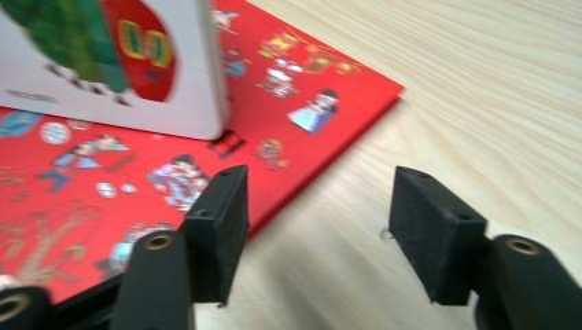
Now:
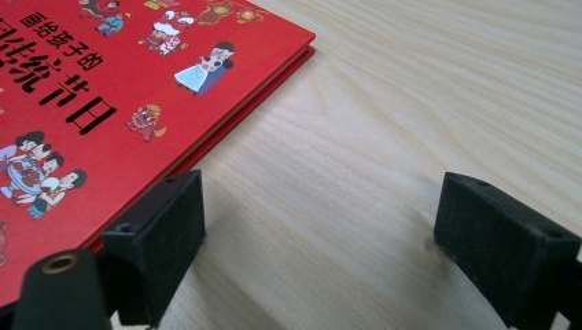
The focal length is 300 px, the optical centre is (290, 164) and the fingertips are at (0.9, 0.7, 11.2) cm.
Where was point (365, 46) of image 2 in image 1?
[444, 97]
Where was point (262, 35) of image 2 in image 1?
[359, 85]
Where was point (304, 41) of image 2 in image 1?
[393, 93]
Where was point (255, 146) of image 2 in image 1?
[355, 181]
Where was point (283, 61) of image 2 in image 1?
[378, 109]
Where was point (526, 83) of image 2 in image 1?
out of view
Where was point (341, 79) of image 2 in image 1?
[424, 126]
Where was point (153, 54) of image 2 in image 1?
[270, 96]
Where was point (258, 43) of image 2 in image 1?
[356, 92]
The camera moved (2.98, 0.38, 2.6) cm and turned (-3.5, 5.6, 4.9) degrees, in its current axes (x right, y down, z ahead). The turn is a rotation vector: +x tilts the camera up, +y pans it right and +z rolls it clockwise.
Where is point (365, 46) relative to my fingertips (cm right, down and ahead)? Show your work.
Same point in image 1: (444, 97)
Lens distortion: small
Without the rotation = (444, 97) rotated by (3.5, -5.6, -4.9) degrees = (404, 69)
Shift in x = 404 - 365 = 39 px
Pixels from centre = 404 - 290 = 114 px
Depth = (focal length × move right - pixels from centre × move ahead) / shift = (300 × 2.98 - 114 × 2.6) / 39 = (894 - 296.4) / 39 = 597.6 / 39 = 15.3 cm
Right of the camera = (x - centre x) × depth / focal length = (365 - 290) × 15.3 / 300 = 3.8 cm
Down from the camera = (y - centre y) × depth / focal length = (46 - 164) × 15.3 / 300 = -6.0 cm
From the fingertips = (right, down, depth) - fingertips = (3.8, -6.0, 15.3) - (0.9, 0.7, 11.2) = (2.9, -6.7, 4.1) cm
Would closing now pinch that exact spot? no
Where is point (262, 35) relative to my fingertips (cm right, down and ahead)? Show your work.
Same point in image 1: (359, 85)
Lens distortion: small
Without the rotation = (359, 85) rotated by (3.5, -5.6, -4.9) degrees = (322, 62)
Shift in x = 322 - 262 = 60 px
Pixels from centre = 322 - 290 = 32 px
Depth = (focal length × move right - pixels from centre × move ahead) / shift = (300 × 2.98 - 32 × 2.6) / 60 = (894 - 83.2) / 60 = 810.8 / 60 = 13.5 cm
Right of the camera = (x - centre x) × depth / focal length = (262 - 290) × 13.5 / 300 = -1.3 cm
Down from the camera = (y - centre y) × depth / focal length = (35 - 164) × 13.5 / 300 = -5.8 cm
From the fingertips = (right, down, depth) - fingertips = (-1.3, -5.8, 13.5) - (0.9, 0.7, 11.2) = (-2.2, -6.5, 2.3) cm
Would closing now pinch that exact spot? no
